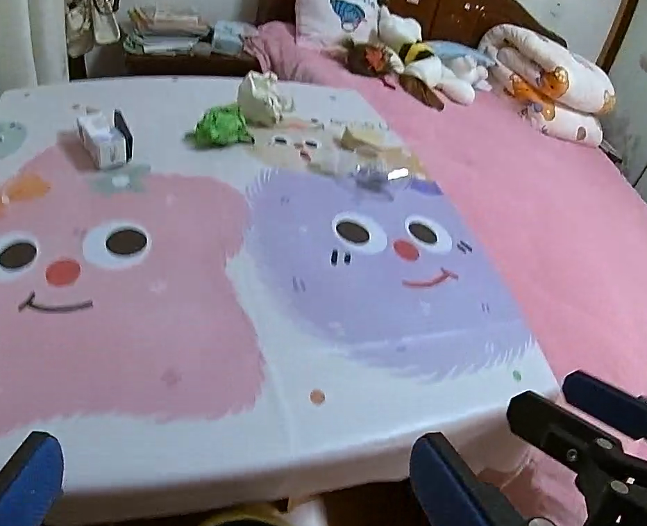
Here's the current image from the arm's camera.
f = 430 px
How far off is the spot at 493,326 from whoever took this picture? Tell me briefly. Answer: Seen from the camera, the spot at 493,326 lies at a depth of 17.8 inches.
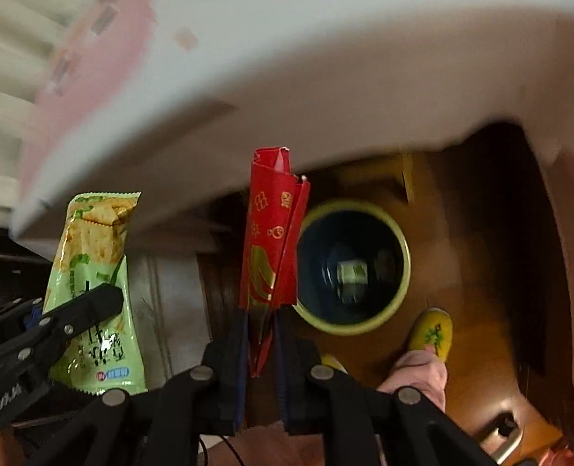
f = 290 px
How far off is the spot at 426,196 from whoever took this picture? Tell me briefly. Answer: Seen from the camera, the spot at 426,196 lies at a depth of 26.6 inches.
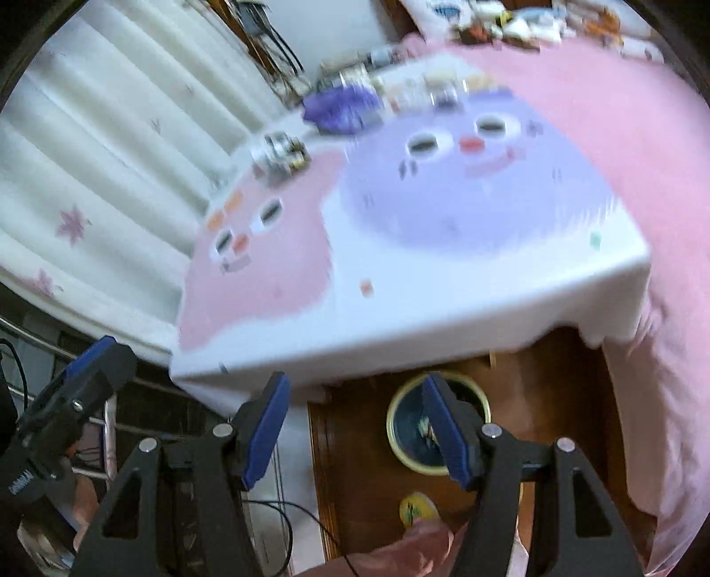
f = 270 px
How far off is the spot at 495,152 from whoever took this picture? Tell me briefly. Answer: Seen from the camera, the spot at 495,152 lies at a depth of 9.9 inches.
